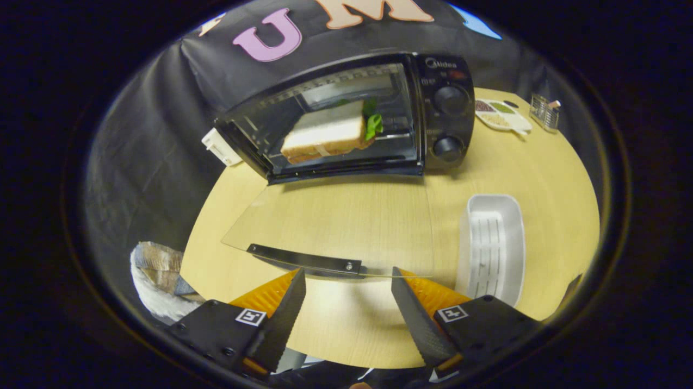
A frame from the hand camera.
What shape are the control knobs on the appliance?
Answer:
Round
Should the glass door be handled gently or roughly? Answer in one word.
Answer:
Gently
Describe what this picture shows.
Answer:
A two-jawed gripper faces an open black toaster oven with a sandwich inside, on a light wooden table with white containers nearby.
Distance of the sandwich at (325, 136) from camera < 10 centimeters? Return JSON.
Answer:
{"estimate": false}
